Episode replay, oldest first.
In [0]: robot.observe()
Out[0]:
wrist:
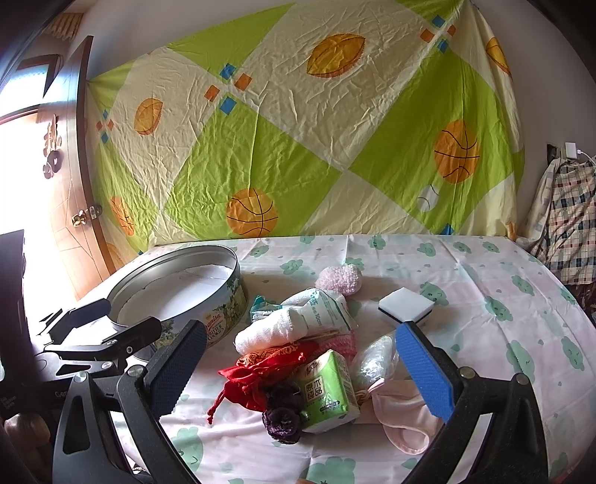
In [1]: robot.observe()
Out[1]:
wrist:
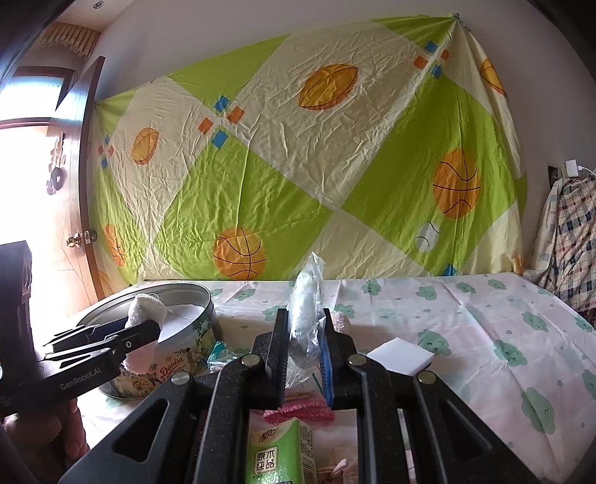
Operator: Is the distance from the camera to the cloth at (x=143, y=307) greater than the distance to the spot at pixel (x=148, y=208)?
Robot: no
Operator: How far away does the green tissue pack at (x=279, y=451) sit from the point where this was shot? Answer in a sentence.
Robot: The camera is 0.110 m from the green tissue pack at (x=279, y=451).
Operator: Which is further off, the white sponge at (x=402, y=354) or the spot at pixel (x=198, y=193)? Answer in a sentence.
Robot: The farther one is the spot at pixel (x=198, y=193).
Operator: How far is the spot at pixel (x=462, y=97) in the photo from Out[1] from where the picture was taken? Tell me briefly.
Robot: Roughly 0.345 m from the viewpoint.
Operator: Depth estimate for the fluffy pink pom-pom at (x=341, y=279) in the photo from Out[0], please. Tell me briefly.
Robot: Roughly 0.333 m.
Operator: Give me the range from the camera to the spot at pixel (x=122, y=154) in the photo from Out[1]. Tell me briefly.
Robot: About 0.556 m.
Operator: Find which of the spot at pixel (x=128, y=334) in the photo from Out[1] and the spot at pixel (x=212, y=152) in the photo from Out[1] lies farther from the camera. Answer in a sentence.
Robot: The more distant is the spot at pixel (x=212, y=152) in the photo from Out[1].
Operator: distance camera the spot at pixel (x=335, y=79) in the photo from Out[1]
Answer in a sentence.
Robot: The camera is 0.400 m from the spot at pixel (x=335, y=79) in the photo from Out[1].
